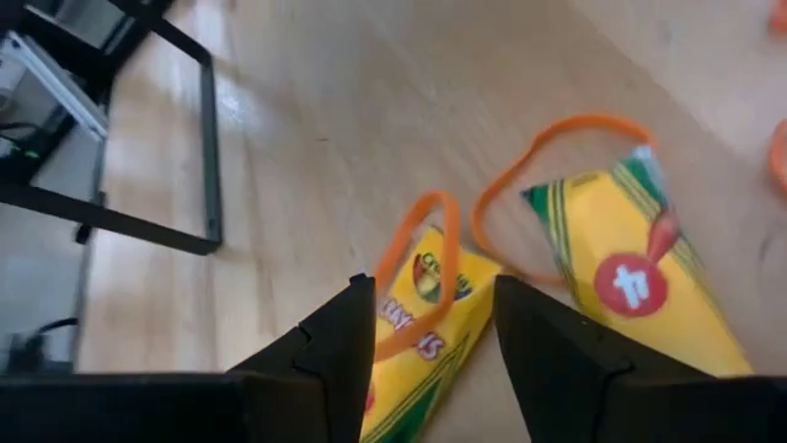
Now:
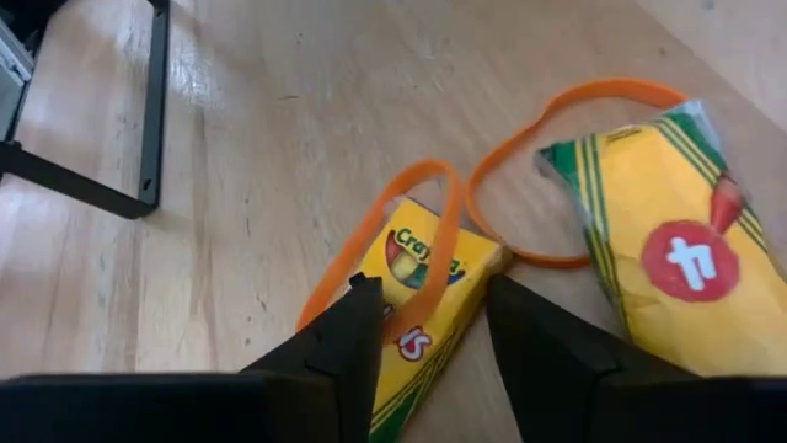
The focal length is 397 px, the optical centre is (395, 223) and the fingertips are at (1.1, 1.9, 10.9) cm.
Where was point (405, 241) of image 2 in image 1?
[428, 263]
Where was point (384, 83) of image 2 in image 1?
[398, 124]
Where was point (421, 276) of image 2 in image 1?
[438, 291]
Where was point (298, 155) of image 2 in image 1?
[331, 192]
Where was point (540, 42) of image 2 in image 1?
[526, 80]
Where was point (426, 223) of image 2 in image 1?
[442, 247]
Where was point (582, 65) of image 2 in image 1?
[563, 100]
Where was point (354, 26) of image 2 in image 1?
[370, 72]
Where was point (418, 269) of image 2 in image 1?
[437, 286]
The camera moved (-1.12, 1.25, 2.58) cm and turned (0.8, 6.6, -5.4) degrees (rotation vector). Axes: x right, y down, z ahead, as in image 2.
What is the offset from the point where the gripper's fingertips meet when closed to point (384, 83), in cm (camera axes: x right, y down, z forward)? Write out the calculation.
Match in image 1: (398, 124)
Lens distortion: small
Without the rotation = (398, 124) rotated by (-0.8, -6.6, 5.4) degrees = (361, 128)
Parallax in y = 128 - 83 = 45 px
Pixels from centre = 128 - 223 = -95 px
Depth = (focal length * move down - pixels from centre * move ahead) / parallax = (397 * 1.25 - (-95) * 2.58) / 45 = (496.25 - (-245.1)) / 45 = 741.35 / 45 = 16.5 cm
Right of the camera = (x - centre x) * depth / focal length = (384 - 395) * 16.5 / 397 = -0.5 cm
Down from the camera = (y - centre y) * depth / focal length = (83 - 223) * 16.5 / 397 = -5.8 cm
Offset = (right, down, depth) - fingertips = (-0.5, -5.8, 16.5) - (1.1, 1.9, 10.9) = (-1.6, -7.7, 5.6) cm
Is that point where the fingertips would close? no
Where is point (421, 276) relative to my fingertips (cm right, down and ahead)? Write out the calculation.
Match in image 1: (438, 291)
Lens distortion: small
Without the rotation = (438, 291) rotated by (-0.8, -6.6, 5.4) degrees = (385, 298)
Parallax in x = 385 - 421 = -36 px
Pixels from centre = 385 - 395 = -10 px
Depth = (focal length * move right - pixels from centre * move ahead) / parallax = (397 * (-1.12) - (-10) * 2.58) / (-36) = (-444.64 - (-25.8)) / (-36) = -418.84 / (-36) = 11.6 cm
Right of the camera = (x - centre x) * depth / focal length = (421 - 395) * 11.6 / 397 = 0.8 cm
Down from the camera = (y - centre y) * depth / focal length = (276 - 223) * 11.6 / 397 = 1.5 cm
Offset = (right, down, depth) - fingertips = (0.8, 1.5, 11.6) - (1.1, 1.9, 10.9) = (-0.3, -0.4, 0.7) cm
Is that point where the fingertips would close? maybe
